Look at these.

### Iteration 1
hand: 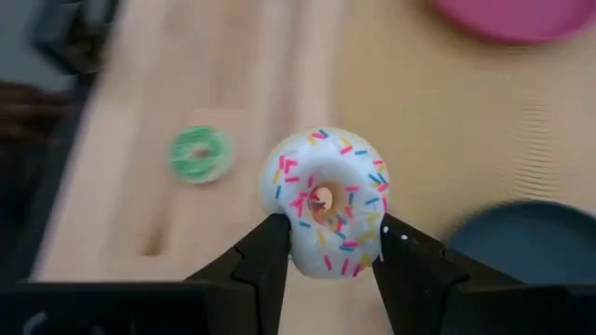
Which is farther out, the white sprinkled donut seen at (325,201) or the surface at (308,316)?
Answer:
Comparing the white sprinkled donut seen at (325,201) with the surface at (308,316), the object at greater depth is the surface at (308,316).

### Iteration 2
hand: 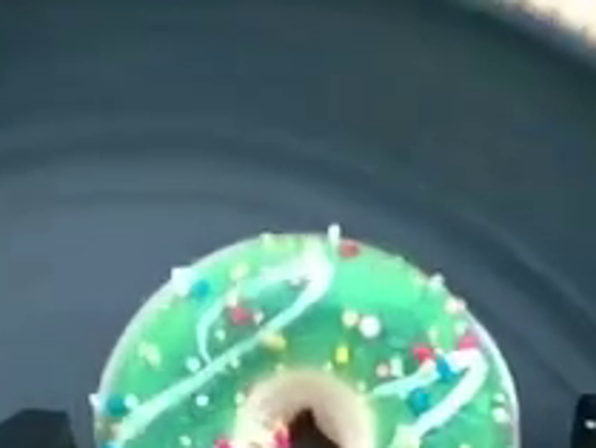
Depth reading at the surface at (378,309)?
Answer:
The distance from the camera to the surface at (378,309) is 4.4 inches.

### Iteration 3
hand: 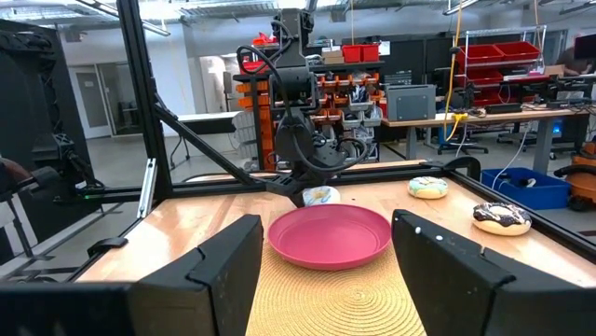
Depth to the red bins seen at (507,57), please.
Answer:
The distance between the lens and the red bins seen at (507,57) is 132.0 inches.
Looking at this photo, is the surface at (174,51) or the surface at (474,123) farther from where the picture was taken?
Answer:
Measured from the camera, the farther of the surface at (174,51) and the surface at (474,123) is the surface at (174,51).
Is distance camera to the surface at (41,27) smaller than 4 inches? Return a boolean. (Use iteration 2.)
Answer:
false
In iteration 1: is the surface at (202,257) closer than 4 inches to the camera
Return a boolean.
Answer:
false
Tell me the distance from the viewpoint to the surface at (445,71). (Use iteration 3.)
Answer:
The surface at (445,71) lies at roughly 135.5 inches from the camera.
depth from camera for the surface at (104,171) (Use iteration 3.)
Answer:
From where the picture was taken, the surface at (104,171) is about 130.0 inches away.
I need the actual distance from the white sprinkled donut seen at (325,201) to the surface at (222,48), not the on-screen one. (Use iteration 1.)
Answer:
A straight line from the white sprinkled donut seen at (325,201) to the surface at (222,48) would be 9.1 inches long.
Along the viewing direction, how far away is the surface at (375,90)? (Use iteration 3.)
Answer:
In camera coordinates, the surface at (375,90) has a depth of 83.3 inches.
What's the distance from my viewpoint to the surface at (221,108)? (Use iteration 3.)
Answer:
The surface at (221,108) sits 186.6 inches from the camera.
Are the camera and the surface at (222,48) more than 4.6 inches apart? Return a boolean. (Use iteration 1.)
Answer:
true
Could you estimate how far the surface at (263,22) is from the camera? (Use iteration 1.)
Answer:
The camera depth at the surface at (263,22) is 11.5 inches.
